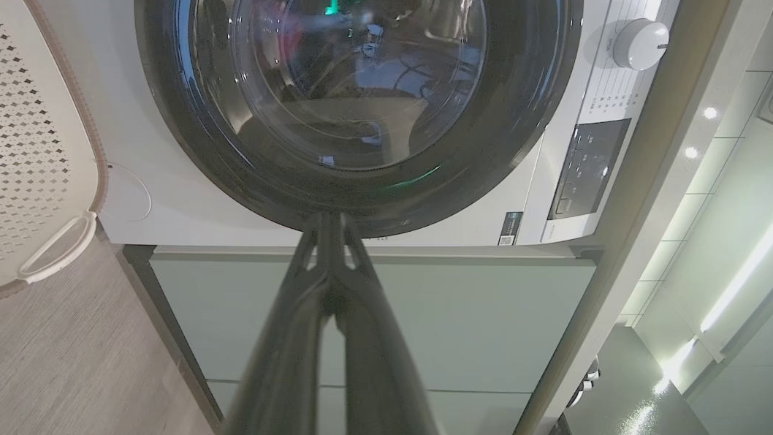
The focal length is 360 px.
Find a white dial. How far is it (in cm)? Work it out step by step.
Pixel: (638, 44)
Edge pixels: (635, 70), (644, 18)
Size in pixels = √((644 − 635)² + (70 − 18)²) = 53 px
Physical size ≈ 5.6 cm
Distance = focal length × physical size / size in pixels = 360 × 5.6 / 53 = 38.0 cm
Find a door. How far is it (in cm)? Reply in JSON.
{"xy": [202, 145], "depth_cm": 46.2}
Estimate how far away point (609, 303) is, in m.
0.583
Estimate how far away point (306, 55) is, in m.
0.459
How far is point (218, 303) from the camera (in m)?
0.693
